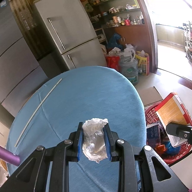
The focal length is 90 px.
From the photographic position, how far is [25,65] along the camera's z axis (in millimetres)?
584

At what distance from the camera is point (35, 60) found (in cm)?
63.3

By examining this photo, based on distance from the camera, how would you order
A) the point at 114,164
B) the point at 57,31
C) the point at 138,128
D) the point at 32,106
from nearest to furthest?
the point at 114,164
the point at 138,128
the point at 32,106
the point at 57,31

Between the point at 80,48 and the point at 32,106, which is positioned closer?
the point at 32,106

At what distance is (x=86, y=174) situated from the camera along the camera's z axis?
167 mm

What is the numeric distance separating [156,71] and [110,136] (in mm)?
1633

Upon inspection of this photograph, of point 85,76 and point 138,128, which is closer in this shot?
point 138,128

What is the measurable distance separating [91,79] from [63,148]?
0.443 meters

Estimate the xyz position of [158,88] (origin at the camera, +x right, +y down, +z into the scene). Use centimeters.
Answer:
(85.5, -11.2, 102.4)

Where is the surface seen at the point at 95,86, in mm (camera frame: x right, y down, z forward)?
(-1, -44, 422)

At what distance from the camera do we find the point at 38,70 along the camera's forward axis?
0.687 metres

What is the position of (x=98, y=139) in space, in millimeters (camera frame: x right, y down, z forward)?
(3, 50, 97)

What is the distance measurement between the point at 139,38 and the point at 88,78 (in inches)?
46.11

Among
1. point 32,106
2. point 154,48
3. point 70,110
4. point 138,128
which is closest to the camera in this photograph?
point 138,128

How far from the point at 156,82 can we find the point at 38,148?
1.440 meters

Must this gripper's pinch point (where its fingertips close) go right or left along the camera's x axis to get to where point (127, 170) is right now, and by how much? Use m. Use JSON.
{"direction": "right", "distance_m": 0.027}

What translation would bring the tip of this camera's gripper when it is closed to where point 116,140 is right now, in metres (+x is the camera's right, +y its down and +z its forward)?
(0.026, 0.001, -0.049)

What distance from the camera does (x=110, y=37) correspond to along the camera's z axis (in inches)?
53.98

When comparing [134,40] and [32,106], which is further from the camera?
[134,40]

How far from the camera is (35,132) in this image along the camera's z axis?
1.079ft

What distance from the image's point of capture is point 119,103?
1.013 ft

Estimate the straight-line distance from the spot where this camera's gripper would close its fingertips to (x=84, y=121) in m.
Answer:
0.180

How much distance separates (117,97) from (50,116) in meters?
0.307

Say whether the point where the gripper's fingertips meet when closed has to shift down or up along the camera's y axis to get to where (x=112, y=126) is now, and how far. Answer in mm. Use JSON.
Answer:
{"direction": "down", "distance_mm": 47}

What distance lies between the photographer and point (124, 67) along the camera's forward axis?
1.073 meters

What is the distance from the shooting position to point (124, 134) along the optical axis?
8.86 inches

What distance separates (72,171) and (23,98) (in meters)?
0.826
